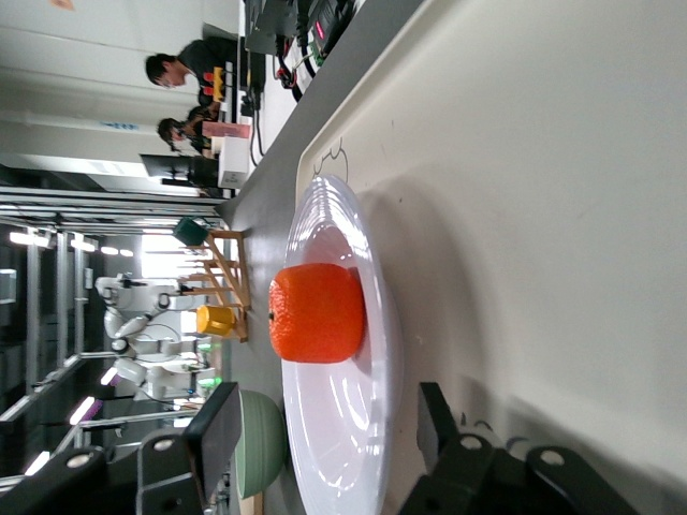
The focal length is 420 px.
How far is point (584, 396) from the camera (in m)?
0.117
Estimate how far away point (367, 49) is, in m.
0.298
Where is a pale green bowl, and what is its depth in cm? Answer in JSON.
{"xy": [261, 447], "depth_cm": 49.8}
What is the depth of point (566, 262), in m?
0.125
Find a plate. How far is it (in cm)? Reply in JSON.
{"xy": [339, 405], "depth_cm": 29.3}
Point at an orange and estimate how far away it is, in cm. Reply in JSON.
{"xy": [316, 297], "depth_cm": 24.6}
